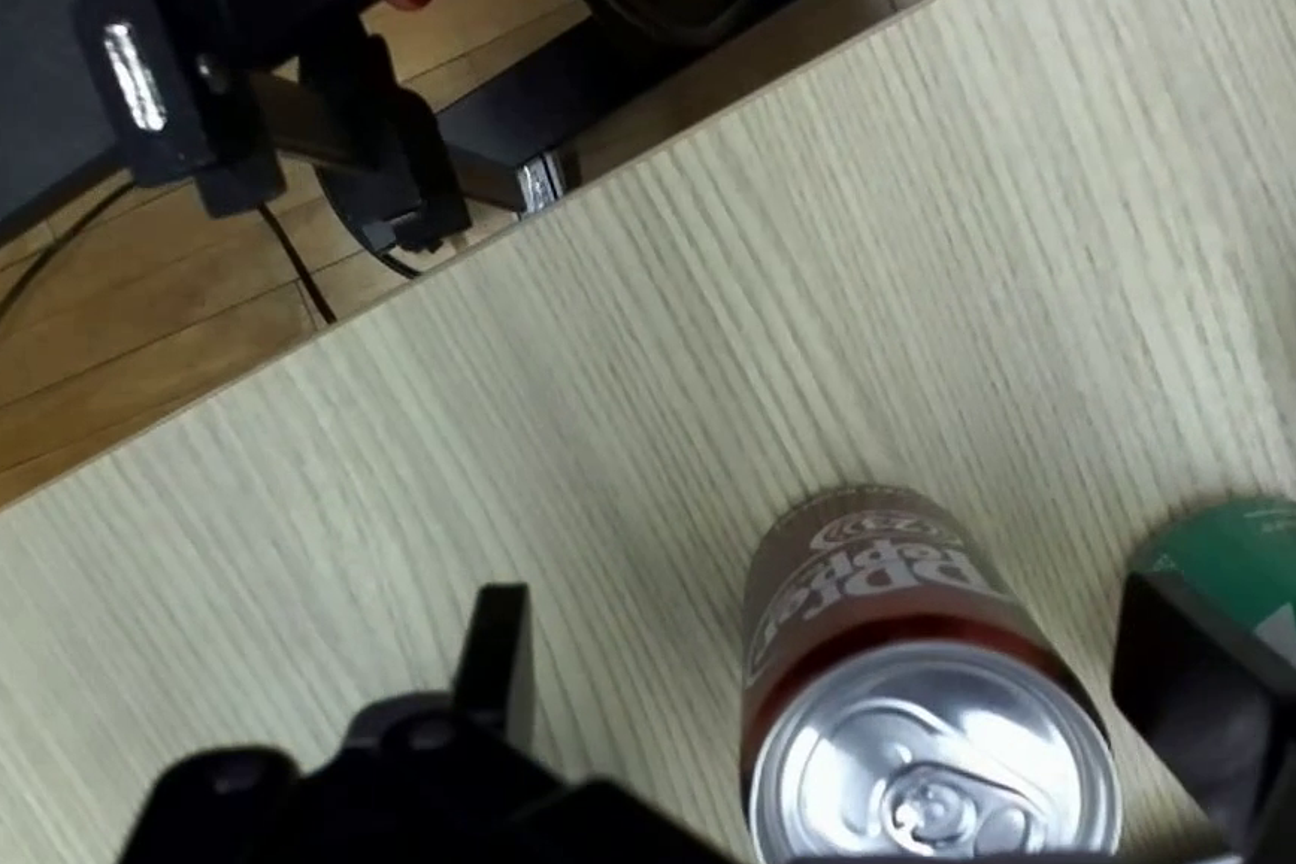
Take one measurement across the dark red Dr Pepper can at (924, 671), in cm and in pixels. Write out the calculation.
True size ~ 4.9 cm
Edges: (743, 680), (1067, 665)
Apparent size = sqrt((1067 - 743)**2 + (680 - 665)**2) = 324 px
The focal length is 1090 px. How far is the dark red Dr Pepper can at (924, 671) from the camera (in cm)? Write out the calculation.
Distance from the camera = focal length * true size / apparent size = 1090 * 4.9 / 324 = 16.5 cm
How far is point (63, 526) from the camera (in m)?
0.289
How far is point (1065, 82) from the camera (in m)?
0.237
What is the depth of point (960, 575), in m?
0.188
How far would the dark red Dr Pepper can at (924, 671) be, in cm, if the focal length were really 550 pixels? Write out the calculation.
Distance from the camera = focal length * true size / apparent size = 550 * 4.9 / 324 = 8.3 cm
